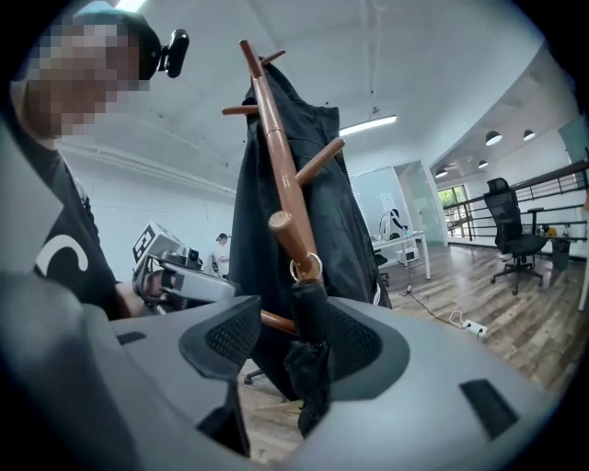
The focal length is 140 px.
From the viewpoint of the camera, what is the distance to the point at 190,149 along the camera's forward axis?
231.8cm

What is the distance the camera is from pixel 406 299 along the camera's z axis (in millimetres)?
1399

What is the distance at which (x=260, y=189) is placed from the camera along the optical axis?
21.4 cm

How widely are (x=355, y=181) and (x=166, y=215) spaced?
4.497 meters

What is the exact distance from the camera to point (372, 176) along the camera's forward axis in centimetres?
324.4

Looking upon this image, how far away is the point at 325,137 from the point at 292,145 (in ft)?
0.260

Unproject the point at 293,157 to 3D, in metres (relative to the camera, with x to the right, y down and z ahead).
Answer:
(-0.001, -0.123, 0.215)

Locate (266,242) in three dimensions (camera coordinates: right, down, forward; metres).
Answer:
(-0.047, 0.019, 0.235)

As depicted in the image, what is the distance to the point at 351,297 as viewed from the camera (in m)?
0.160

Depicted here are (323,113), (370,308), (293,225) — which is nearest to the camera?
(370,308)

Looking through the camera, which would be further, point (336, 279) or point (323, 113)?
point (323, 113)

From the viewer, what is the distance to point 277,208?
0.705 ft

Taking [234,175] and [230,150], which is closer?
[230,150]

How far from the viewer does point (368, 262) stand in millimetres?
199

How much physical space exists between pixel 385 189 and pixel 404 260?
180.8 cm

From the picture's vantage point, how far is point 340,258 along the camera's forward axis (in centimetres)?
17.1

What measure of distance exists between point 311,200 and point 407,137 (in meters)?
4.739
